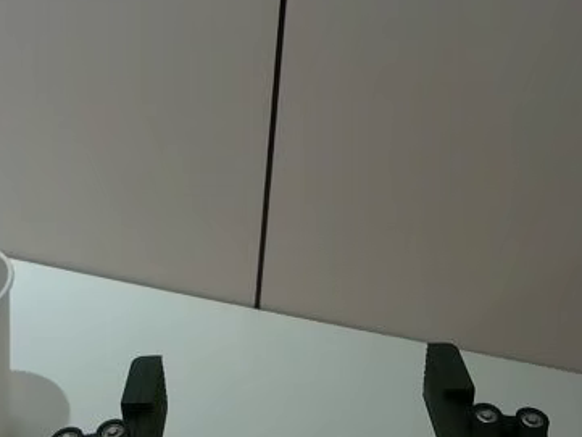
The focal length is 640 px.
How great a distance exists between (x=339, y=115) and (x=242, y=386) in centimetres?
20.5

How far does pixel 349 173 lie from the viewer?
0.451 meters

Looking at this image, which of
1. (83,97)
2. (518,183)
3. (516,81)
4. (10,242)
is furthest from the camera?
(10,242)

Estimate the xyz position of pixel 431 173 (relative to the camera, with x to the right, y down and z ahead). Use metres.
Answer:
(0.096, -0.031, 0.438)

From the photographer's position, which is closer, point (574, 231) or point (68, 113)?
point (574, 231)

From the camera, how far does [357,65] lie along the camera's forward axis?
412 millimetres

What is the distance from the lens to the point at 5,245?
543 millimetres

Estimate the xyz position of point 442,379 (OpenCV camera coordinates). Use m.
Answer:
(0.038, 0.040, 0.161)

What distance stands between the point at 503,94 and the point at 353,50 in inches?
3.91

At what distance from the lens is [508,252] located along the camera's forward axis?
454mm

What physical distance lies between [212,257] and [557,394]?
281mm

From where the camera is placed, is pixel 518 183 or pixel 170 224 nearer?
pixel 518 183

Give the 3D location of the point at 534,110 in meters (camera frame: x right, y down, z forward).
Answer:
(0.155, -0.069, 0.402)

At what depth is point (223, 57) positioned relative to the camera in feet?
1.404

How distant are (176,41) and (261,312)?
0.224m

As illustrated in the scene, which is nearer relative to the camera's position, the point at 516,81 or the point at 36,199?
the point at 516,81

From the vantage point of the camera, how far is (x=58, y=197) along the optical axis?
0.509 meters

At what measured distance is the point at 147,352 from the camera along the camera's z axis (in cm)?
47.1

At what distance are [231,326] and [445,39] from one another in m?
0.267

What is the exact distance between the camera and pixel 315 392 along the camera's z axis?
0.467 meters

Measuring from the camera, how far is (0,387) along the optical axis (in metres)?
0.351

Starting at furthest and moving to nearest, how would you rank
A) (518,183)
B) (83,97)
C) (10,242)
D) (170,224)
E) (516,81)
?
(10,242) > (170,224) > (83,97) > (518,183) > (516,81)

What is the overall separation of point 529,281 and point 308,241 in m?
0.162
